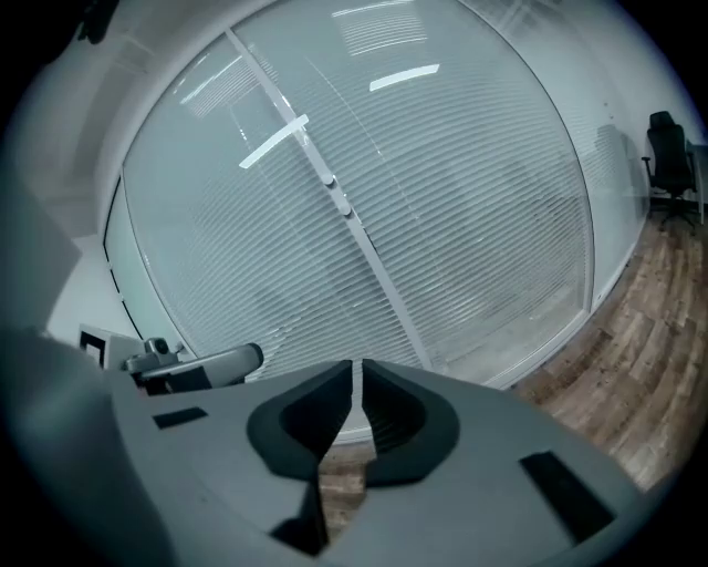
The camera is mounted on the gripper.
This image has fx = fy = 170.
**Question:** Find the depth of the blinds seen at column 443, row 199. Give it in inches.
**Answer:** 18.1 in

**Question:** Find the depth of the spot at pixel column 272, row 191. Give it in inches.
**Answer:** 19.5 in

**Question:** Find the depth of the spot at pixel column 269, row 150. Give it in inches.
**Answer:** 17.8 in

